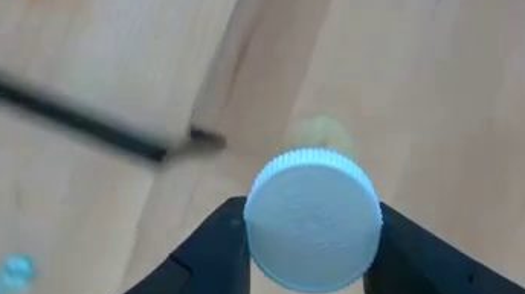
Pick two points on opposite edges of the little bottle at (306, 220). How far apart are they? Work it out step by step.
Real span ≈ 2.5 cm
Edges: (244, 220), (382, 220)
Span in the image = 382 - 244 = 138 px
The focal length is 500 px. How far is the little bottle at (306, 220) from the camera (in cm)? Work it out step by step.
Depth = focal length × real span / span in the image = 500 × 2.5 / 138 = 9.1 cm
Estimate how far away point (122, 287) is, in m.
0.380
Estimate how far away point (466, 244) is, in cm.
36.8
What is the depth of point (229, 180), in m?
0.373
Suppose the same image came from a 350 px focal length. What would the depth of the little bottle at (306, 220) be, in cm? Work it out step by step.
Depth = focal length × real span / span in the image = 350 × 2.5 / 138 = 6.3 cm
